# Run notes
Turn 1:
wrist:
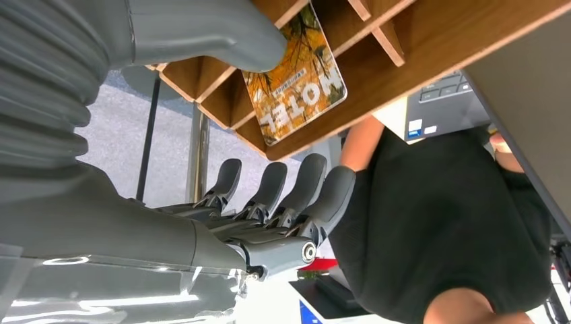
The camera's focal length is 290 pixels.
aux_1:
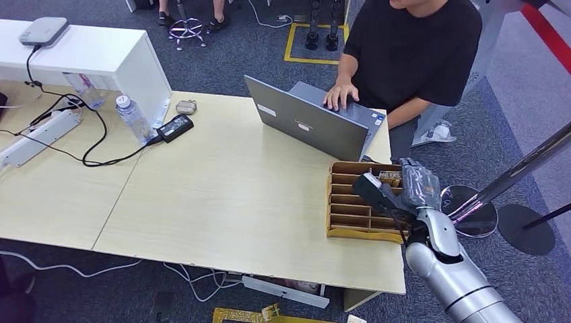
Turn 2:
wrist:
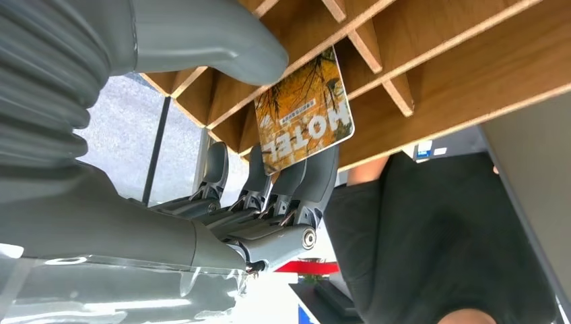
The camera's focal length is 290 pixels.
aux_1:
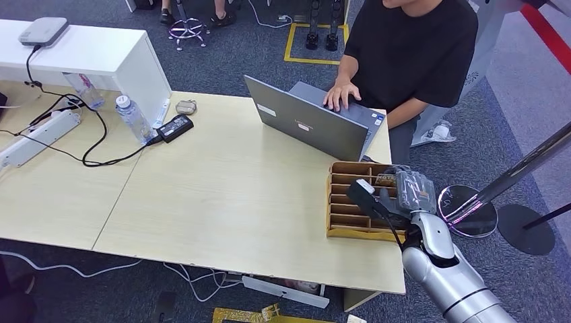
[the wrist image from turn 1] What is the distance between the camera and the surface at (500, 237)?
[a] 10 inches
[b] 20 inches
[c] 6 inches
[b]

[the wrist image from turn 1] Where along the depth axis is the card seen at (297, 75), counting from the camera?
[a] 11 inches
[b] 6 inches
[b]

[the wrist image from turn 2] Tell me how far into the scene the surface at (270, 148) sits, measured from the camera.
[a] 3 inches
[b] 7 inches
[b]

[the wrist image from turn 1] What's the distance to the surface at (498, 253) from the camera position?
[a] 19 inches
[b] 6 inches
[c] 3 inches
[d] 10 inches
[a]

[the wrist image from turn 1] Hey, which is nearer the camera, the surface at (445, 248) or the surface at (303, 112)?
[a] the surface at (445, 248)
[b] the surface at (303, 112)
[b]

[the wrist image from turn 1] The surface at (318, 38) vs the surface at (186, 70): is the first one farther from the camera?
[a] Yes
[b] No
[b]

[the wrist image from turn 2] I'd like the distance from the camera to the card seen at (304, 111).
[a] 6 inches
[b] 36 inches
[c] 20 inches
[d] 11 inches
[a]

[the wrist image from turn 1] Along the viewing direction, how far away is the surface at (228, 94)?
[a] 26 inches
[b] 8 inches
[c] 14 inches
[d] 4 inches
[b]

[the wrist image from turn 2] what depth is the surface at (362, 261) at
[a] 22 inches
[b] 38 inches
[a]

